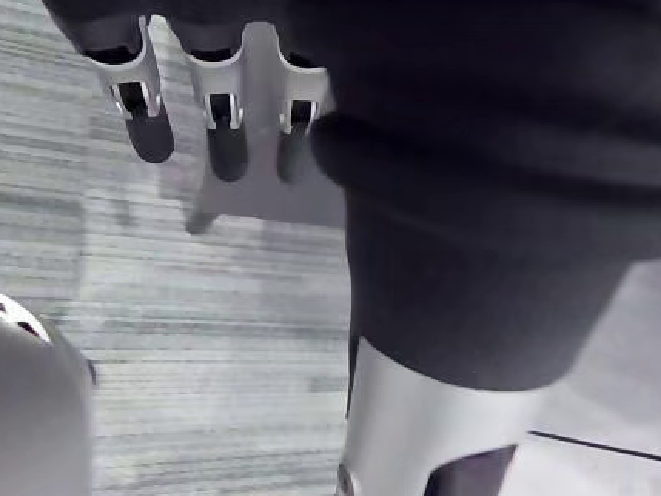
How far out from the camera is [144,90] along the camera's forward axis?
0.140m

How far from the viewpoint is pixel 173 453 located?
548 millimetres

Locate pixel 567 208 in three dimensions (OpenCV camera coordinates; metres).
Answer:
(0.026, -0.004, 0.052)

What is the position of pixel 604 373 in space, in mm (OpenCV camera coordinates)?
(330, 151, 575)

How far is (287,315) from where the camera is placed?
0.627 meters

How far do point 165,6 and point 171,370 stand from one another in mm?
537

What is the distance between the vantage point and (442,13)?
4.8 cm

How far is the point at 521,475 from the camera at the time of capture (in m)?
0.677

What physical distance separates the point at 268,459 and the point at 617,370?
1.432 feet

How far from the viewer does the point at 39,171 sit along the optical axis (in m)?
0.519

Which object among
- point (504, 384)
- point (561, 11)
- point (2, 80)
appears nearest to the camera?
point (561, 11)

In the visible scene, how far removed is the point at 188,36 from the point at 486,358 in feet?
0.323

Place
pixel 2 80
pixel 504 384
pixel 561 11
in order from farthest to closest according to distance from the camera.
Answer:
pixel 2 80 > pixel 504 384 > pixel 561 11

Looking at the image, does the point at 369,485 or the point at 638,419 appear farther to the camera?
the point at 638,419

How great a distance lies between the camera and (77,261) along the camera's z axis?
0.523 meters

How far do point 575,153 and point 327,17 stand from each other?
3.2cm

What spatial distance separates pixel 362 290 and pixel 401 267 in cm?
1.1

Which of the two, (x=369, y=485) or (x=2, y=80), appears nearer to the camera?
(x=369, y=485)

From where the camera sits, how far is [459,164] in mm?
54

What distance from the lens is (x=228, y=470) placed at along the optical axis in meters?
0.574

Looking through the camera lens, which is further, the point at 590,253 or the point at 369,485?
the point at 369,485

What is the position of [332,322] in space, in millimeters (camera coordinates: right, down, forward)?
(2, 105, 656)

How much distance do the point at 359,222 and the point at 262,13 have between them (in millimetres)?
43
